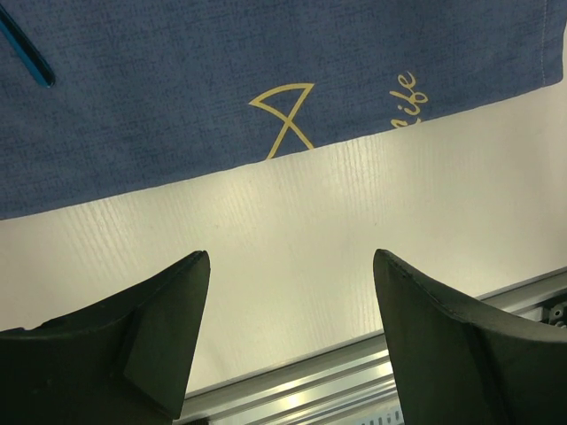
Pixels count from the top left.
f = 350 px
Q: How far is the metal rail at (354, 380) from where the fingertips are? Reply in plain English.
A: Distance is 0.301 m.
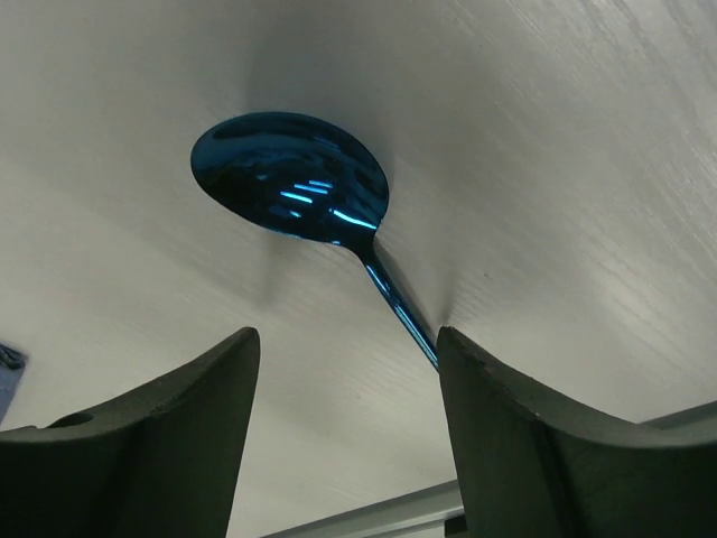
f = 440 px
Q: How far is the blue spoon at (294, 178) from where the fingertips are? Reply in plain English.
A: Distance is 0.062 m.
